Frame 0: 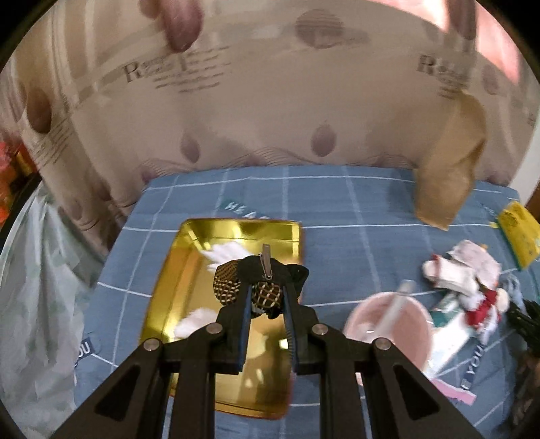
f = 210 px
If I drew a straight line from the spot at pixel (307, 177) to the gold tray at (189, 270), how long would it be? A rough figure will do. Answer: Approx. 28 cm.
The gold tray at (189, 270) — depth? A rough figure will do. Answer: Approx. 29 cm.
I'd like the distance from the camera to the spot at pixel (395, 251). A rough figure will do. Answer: Approx. 27 cm.
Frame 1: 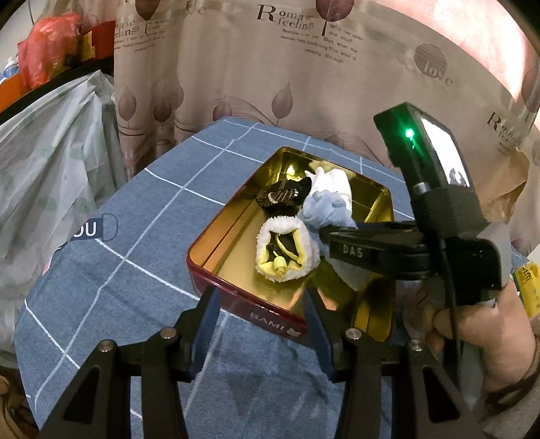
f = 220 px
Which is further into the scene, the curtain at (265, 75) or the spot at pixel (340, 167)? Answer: The curtain at (265, 75).
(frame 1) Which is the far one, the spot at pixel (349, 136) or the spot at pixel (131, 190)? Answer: The spot at pixel (349, 136).
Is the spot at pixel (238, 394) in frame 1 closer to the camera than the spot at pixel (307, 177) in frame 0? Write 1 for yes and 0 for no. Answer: 1
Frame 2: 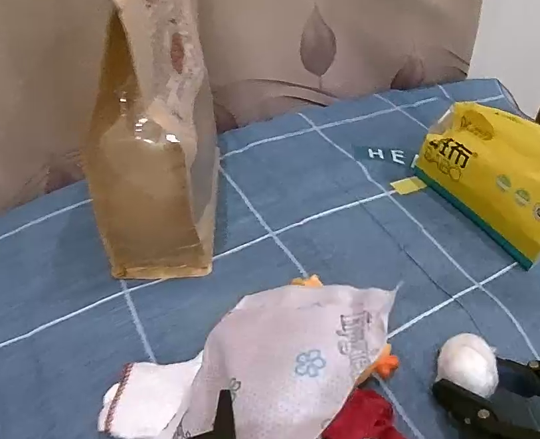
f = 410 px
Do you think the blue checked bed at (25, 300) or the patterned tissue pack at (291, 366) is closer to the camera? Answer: The patterned tissue pack.
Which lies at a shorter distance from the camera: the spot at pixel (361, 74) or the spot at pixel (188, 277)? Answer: The spot at pixel (188, 277).
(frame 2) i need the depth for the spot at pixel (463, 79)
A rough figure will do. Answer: Approx. 58 cm.
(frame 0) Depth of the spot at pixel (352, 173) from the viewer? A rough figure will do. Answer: Approx. 39 cm.
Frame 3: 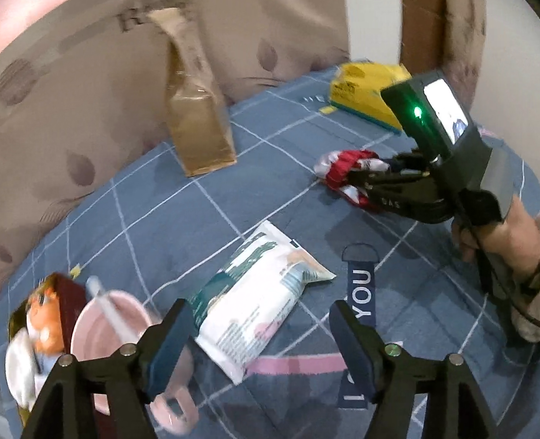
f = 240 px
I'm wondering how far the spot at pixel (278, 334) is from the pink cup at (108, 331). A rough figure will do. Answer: Approx. 15 cm.
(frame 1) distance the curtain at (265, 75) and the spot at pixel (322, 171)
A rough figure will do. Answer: Approx. 29 cm.
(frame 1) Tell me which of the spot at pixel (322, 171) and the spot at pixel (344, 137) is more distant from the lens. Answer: The spot at pixel (344, 137).
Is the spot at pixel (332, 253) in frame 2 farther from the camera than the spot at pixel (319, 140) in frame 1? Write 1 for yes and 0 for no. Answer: 0
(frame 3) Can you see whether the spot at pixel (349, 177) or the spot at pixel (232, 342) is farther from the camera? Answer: The spot at pixel (349, 177).
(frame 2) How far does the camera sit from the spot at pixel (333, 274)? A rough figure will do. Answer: Approx. 30 cm.
